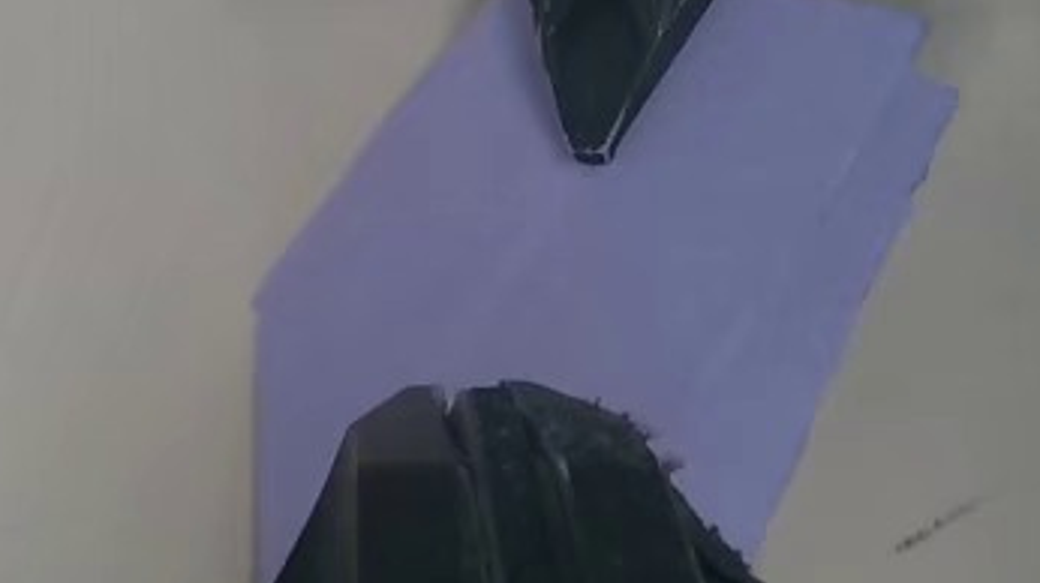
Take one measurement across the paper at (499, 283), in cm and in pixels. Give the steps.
Real size ≈ 8.4 cm
Edges: (265, 287), (872, 278)
Apparent size = √((872 − 265)² + (287 − 278)²) = 607 px
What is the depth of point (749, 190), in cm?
15.0
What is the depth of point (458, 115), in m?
0.18
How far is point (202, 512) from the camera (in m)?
0.16
